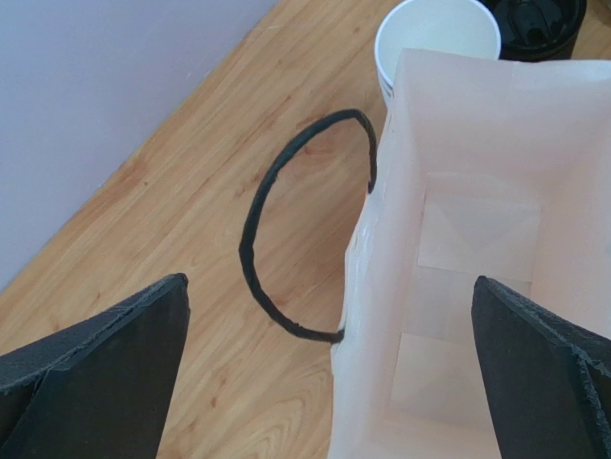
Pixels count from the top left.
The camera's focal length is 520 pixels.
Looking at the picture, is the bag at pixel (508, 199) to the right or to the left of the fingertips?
right
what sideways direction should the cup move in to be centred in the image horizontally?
left
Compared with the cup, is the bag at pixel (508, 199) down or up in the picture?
down
